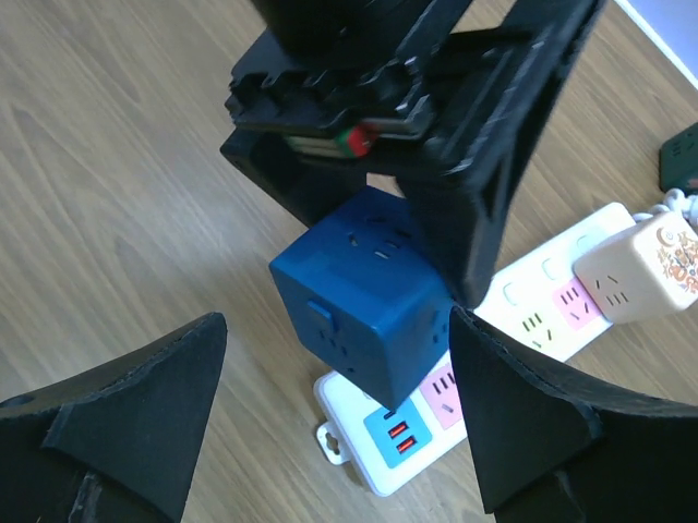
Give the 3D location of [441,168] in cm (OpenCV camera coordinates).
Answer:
(2.0, -2.2, 9.8)

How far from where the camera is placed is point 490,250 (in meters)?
0.149

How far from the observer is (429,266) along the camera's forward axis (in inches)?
5.87

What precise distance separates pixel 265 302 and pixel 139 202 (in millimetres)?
112

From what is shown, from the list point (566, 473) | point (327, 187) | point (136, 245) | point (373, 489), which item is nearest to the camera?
point (566, 473)

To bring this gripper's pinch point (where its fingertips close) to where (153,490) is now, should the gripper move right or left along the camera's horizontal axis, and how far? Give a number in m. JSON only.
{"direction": "left", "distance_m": 0.039}

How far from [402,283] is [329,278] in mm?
26

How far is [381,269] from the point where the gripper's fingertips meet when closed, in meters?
0.023

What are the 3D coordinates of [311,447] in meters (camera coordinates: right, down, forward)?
(-0.026, 0.117, 0.276)

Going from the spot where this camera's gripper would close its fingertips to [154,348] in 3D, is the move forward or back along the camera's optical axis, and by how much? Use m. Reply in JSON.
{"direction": "back", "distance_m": 0.040}

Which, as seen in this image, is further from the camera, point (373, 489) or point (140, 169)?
point (140, 169)

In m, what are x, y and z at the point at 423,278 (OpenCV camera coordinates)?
(0.024, 0.005, 0.146)

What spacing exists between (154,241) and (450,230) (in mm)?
236

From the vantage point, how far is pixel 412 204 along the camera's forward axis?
11.7 centimetres

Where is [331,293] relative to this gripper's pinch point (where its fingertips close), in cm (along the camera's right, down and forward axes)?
(-0.2, -0.9, -0.2)

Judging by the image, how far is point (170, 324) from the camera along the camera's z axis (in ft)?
0.910

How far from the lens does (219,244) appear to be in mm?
301

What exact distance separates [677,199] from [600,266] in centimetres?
15.4

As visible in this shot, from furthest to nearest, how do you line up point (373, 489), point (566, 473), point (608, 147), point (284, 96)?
point (608, 147) > point (373, 489) > point (284, 96) > point (566, 473)

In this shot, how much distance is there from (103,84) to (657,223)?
0.403 meters

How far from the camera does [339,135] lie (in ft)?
0.364

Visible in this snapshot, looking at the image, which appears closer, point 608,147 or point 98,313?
point 98,313

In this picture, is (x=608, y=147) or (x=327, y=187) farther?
(x=608, y=147)

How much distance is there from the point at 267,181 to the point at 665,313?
271 mm

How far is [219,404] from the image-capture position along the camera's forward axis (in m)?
0.270

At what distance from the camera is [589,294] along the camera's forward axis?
0.325 meters

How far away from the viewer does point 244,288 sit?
296 mm
